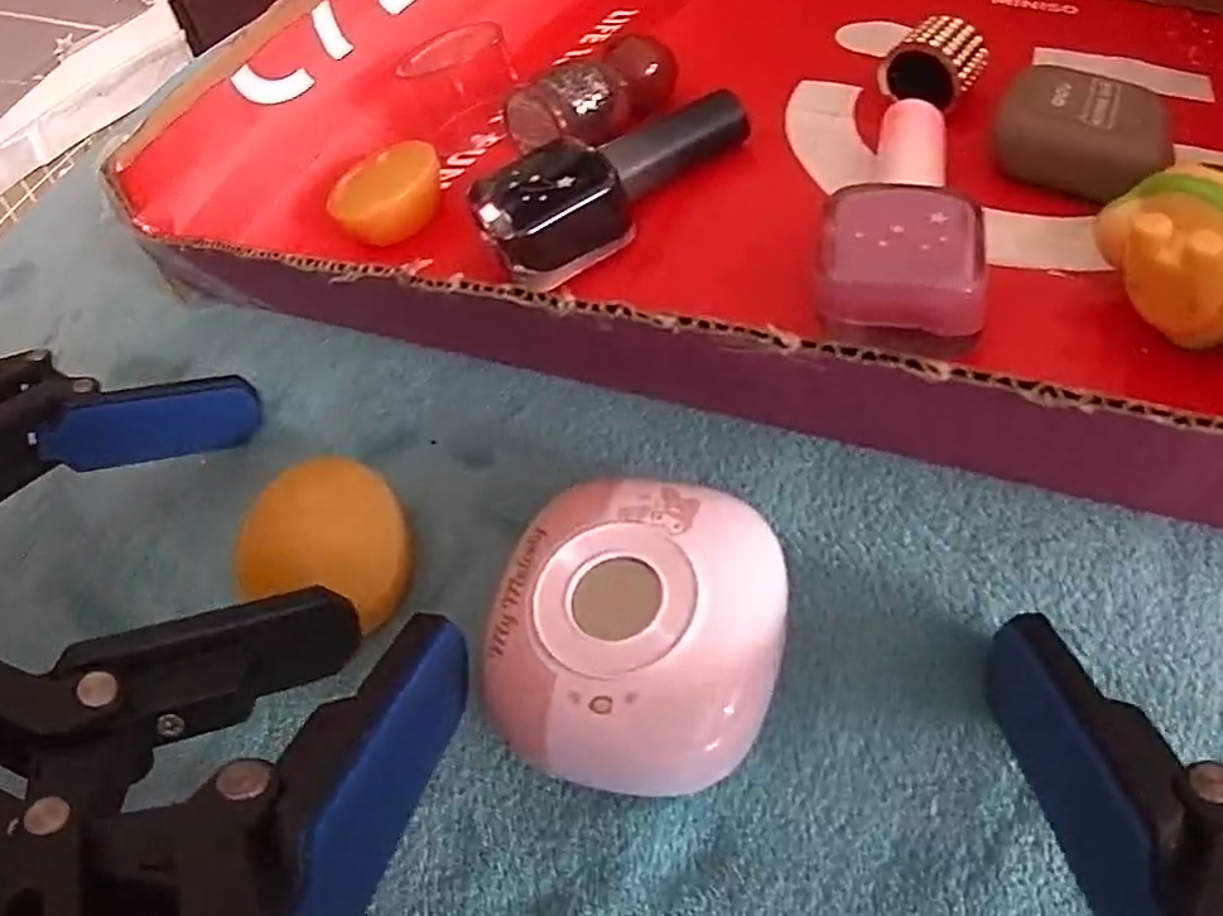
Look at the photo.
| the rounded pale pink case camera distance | 100 millimeters |
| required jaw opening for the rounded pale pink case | 43 millimeters |
